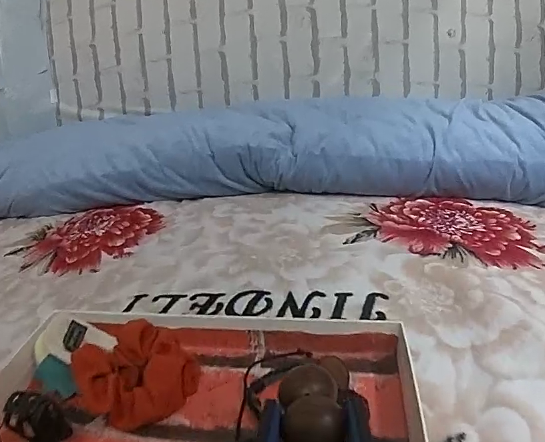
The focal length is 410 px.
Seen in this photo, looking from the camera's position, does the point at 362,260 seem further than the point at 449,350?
Yes

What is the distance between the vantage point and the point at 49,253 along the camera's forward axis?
1.942 feet

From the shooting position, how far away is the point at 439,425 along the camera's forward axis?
246 millimetres

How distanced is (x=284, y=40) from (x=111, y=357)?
97.9 cm

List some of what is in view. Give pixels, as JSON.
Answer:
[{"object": "bead bracelet", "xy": [313, 432]}]

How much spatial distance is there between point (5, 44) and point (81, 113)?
43.8cm

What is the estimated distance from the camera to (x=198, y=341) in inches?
13.56

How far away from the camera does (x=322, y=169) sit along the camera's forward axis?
702mm

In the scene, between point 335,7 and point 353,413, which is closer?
point 353,413

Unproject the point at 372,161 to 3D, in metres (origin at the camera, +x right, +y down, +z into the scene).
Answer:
(0.167, -0.106, 0.686)

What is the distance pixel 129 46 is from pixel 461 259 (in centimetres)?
108.2

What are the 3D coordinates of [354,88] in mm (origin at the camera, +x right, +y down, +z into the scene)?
(212, -368, 1068)

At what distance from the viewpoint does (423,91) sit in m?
1.038

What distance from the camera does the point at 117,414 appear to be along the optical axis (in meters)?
0.252

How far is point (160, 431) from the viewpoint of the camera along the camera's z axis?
0.848 feet

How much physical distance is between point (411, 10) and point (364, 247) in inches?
31.55

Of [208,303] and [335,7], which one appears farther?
[335,7]

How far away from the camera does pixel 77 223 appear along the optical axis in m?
0.719
